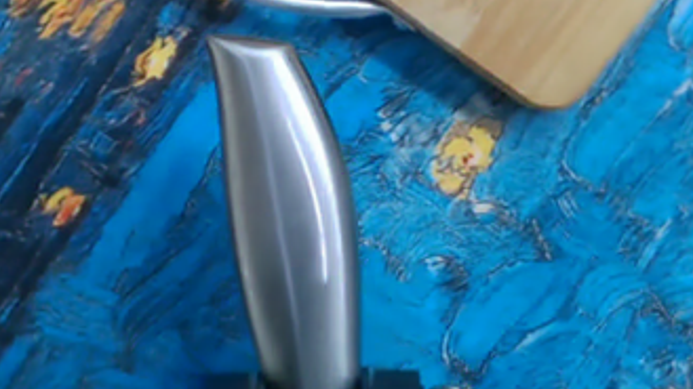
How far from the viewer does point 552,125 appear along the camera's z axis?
0.955 ft

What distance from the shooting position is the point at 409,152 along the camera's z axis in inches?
11.48

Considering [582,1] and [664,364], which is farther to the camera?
[664,364]

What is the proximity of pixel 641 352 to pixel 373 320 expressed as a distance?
84 mm

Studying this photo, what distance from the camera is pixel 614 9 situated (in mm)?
272

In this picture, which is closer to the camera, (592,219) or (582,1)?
(582,1)

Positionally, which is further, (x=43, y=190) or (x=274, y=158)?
(x=43, y=190)

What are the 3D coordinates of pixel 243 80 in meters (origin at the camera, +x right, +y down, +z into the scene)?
(-0.018, -0.020, 0.167)

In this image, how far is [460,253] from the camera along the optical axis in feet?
0.973

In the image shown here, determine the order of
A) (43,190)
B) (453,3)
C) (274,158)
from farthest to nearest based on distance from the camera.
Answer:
(43,190) → (453,3) → (274,158)

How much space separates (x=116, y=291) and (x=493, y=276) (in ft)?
0.382

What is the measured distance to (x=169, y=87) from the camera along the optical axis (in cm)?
28.7

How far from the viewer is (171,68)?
28.6 cm

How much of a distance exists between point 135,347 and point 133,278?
0.071ft

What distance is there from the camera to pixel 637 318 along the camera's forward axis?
0.985ft

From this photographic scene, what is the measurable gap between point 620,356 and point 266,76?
182 millimetres

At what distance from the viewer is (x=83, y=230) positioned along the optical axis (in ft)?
0.961

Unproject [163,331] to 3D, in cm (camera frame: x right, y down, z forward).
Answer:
(-5.7, 4.2, 29.8)

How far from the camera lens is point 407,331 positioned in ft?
0.981

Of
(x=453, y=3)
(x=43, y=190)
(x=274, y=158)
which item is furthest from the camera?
(x=43, y=190)

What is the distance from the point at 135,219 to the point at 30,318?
0.147 ft

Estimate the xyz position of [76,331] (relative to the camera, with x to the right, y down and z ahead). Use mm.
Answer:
(-83, 42, 297)

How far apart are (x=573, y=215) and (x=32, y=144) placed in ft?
0.548
